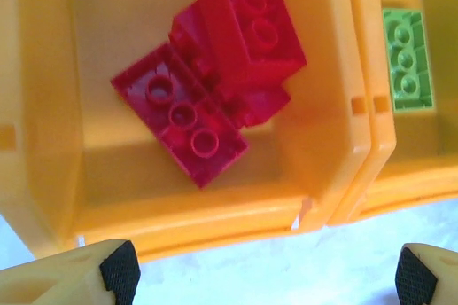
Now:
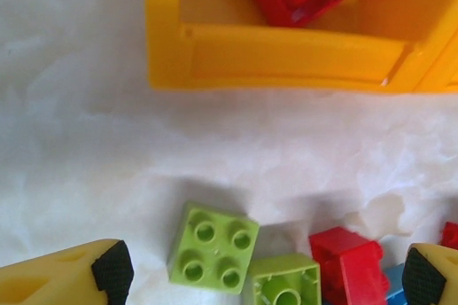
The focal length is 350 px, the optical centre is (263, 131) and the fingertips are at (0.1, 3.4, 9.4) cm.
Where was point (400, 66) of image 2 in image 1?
[304, 215]
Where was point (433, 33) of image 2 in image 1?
[326, 193]
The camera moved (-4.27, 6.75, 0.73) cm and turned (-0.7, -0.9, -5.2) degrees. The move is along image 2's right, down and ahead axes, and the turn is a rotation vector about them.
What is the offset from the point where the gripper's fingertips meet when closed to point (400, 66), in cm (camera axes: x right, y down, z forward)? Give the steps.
Match in image 1: (304, 215)
Lens distortion: small
Corrected for the turn = (304, 215) rotated by (0.7, 0.9, 5.2) degrees = (302, 214)
Shift in y = 214 - 66 = 148 px
Pixels from centre = 214 - 131 = 83 px
Depth = (focal length * move down - pixels from centre * move ahead) / shift = (350 * 6.75 - 83 * 0.73) / 148 = (2362.5 - 60.59) / 148 = 2301.91 / 148 = 15.6 cm
Right of the camera = (x - centre x) * depth / focal length = (400 - 263) * 15.6 / 350 = 6.1 cm
Down from the camera = (y - centre y) * depth / focal length = (66 - 131) * 15.6 / 350 = -2.9 cm
From the fingertips = (right, down, depth) - fingertips = (6.1, -2.9, 15.6) - (0.1, 3.4, 9.4) = (6.0, -6.3, 6.2) cm
Would closing now pinch that exact spot? no
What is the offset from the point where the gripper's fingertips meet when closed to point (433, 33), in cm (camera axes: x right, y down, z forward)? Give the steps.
Match in image 1: (326, 193)
Lens distortion: small
Corrected for the turn = (326, 193) rotated by (0.7, 0.9, 5.2) degrees = (326, 194)
Shift in y = 194 - 33 = 161 px
Pixels from centre = 194 - 131 = 63 px
Depth = (focal length * move down - pixels from centre * move ahead) / shift = (350 * 6.75 - 63 * 0.73) / 161 = (2362.5 - 45.99) / 161 = 2316.51 / 161 = 14.4 cm
Right of the camera = (x - centre x) * depth / focal length = (433 - 263) * 14.4 / 350 = 7.0 cm
Down from the camera = (y - centre y) * depth / focal length = (33 - 131) * 14.4 / 350 = -4.0 cm
From the fingertips = (right, down, depth) - fingertips = (7.0, -4.0, 14.4) - (0.1, 3.4, 9.4) = (6.9, -7.4, 5.0) cm
Would closing now pinch that exact spot? no
